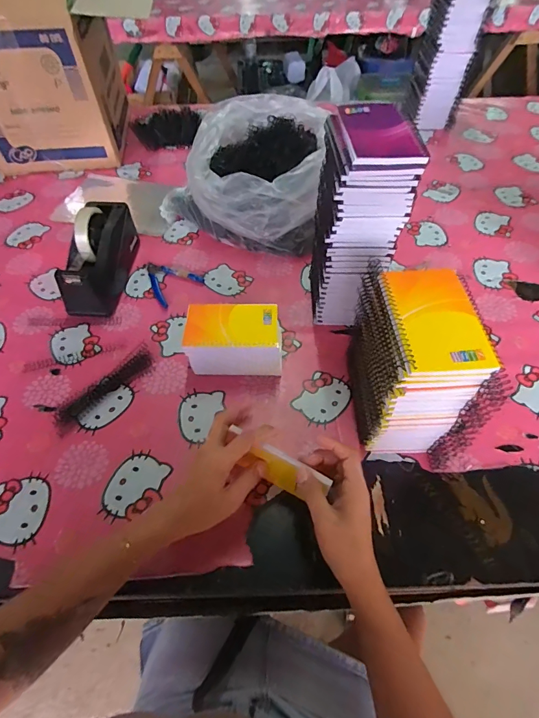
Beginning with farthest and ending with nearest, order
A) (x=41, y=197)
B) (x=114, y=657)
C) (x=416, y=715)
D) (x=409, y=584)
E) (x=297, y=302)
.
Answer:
(x=114, y=657) → (x=41, y=197) → (x=297, y=302) → (x=409, y=584) → (x=416, y=715)

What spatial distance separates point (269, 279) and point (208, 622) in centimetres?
55.5

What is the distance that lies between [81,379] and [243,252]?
1.235 feet

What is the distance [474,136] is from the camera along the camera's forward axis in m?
1.022

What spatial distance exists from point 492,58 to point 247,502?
2.658 metres

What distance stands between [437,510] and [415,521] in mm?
31

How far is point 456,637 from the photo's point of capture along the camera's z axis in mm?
1123

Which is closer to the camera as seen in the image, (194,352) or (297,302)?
(194,352)

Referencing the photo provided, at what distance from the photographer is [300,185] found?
2.205ft

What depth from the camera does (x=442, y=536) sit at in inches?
18.35

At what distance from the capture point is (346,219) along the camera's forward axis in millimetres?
476

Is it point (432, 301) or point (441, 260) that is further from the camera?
point (441, 260)

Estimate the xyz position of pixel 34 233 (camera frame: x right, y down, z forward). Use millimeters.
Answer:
(-492, -264, 806)

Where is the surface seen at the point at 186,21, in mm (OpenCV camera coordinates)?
(-393, -1600, 1802)

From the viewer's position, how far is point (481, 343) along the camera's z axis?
369 millimetres

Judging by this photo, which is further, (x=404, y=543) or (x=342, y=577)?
(x=404, y=543)

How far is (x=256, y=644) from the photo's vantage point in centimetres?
54.7

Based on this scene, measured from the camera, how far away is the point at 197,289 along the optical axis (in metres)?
0.697

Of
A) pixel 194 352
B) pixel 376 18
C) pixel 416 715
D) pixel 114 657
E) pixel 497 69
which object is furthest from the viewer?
pixel 497 69

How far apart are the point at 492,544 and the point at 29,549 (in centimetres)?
53.9

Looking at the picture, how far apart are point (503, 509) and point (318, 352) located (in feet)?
1.034

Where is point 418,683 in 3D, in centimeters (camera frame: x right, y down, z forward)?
(13.1, 28.4, 35.2)

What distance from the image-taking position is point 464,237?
0.781m
